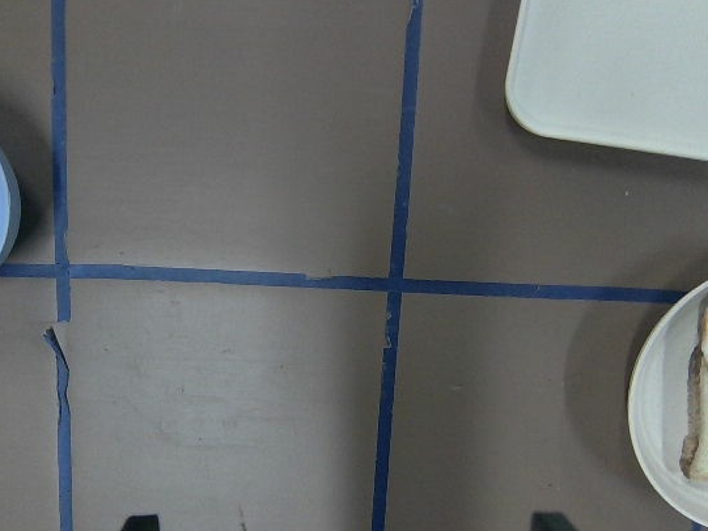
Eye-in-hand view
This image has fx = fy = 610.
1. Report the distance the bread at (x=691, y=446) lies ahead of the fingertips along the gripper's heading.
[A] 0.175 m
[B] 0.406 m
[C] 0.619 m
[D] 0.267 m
D
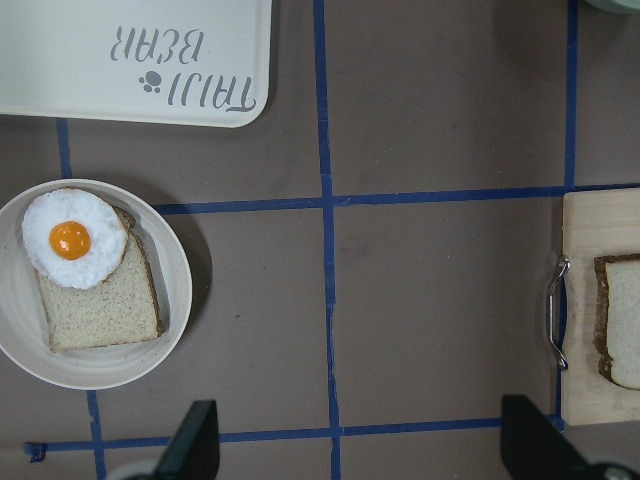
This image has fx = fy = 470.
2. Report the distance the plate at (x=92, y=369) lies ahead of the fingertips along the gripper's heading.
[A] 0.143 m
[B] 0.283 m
B
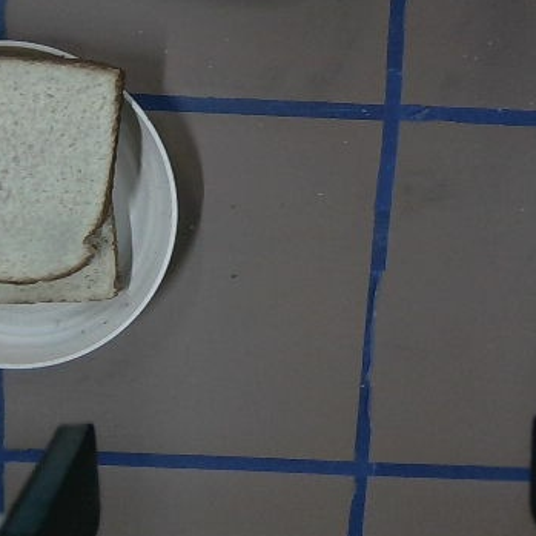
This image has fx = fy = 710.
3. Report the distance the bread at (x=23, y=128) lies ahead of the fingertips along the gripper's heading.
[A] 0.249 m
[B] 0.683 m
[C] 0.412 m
A
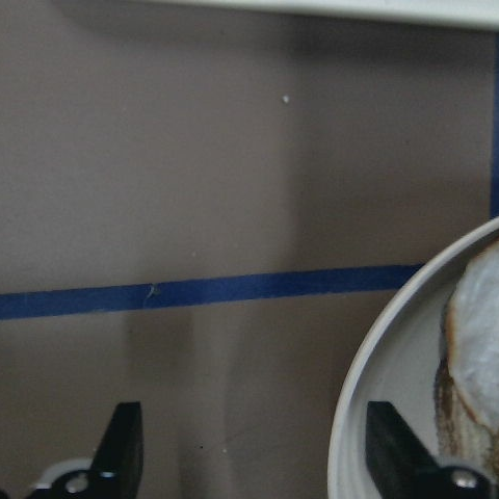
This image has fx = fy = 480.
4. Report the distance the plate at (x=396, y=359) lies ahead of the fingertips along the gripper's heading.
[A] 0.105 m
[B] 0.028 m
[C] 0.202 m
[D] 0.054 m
B
